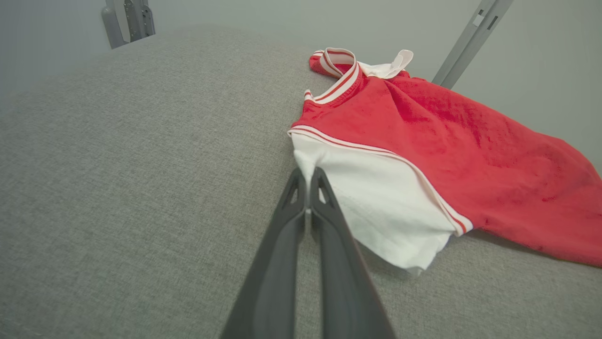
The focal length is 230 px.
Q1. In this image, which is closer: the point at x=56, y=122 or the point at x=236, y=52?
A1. The point at x=56, y=122

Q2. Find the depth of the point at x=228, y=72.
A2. Around 11.0 inches

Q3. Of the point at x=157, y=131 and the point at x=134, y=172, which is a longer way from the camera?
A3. The point at x=157, y=131

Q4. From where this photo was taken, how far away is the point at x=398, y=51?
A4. Around 26.3 inches

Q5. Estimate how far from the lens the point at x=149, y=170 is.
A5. Around 6.6 inches

